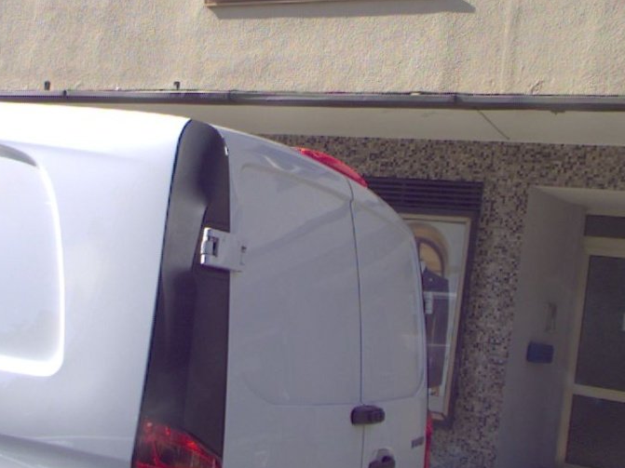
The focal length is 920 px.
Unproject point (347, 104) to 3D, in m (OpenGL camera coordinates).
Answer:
(0.24, 0.94, -7.12)

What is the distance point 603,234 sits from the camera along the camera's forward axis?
342 inches

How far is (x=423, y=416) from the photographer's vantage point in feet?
8.92

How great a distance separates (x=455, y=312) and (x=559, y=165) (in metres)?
4.77

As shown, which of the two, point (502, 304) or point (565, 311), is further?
point (565, 311)

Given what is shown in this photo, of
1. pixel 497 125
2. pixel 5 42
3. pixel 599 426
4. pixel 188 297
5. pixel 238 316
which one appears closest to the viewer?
pixel 188 297

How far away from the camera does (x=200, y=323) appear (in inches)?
67.0

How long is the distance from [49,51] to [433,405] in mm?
8090

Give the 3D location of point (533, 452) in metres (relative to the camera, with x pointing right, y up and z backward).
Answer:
(1.89, -1.84, -8.26)

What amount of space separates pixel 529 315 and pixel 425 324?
5.28m

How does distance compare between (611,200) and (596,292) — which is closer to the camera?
(611,200)

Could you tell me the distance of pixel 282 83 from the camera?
863 centimetres

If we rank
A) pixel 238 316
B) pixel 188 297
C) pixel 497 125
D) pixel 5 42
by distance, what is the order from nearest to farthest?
pixel 188 297
pixel 238 316
pixel 497 125
pixel 5 42

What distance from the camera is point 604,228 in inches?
342

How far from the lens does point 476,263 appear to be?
25.4 feet

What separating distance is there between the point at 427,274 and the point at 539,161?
16.4 feet

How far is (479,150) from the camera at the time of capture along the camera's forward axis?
7.83 metres

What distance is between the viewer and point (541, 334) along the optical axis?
8.18 meters

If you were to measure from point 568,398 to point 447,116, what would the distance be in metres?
3.08

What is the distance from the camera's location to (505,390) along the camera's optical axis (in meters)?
7.54

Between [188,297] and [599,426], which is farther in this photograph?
[599,426]

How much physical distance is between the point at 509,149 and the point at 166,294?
6.40 metres

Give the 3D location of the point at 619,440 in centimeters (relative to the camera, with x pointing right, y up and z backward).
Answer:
(265, -176, -843)
